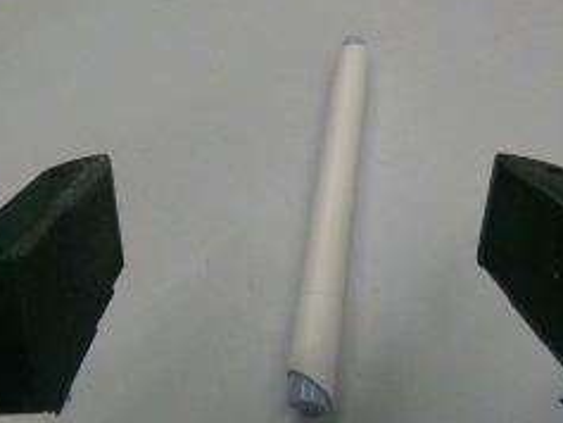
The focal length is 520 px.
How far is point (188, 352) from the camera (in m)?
0.153
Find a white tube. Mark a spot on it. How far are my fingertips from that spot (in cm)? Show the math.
Where the fingertips would meet: pixel (298, 199), depth ≈ 10.8 cm
White tube: pixel (321, 286), depth ≈ 14.9 cm
Forward = object depth − fingertip depth = 14.9 − 10.8 = 4.1 cm
Right of the fingertips ≈ 0.9 cm
Down from the fingertips ≈ 2.3 cm
Distance = √(forward² + right² + down²) = √(4.1² + 0.9² + 2.3²) = 4.8 cm
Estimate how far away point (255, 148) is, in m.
0.199
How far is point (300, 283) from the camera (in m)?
0.157
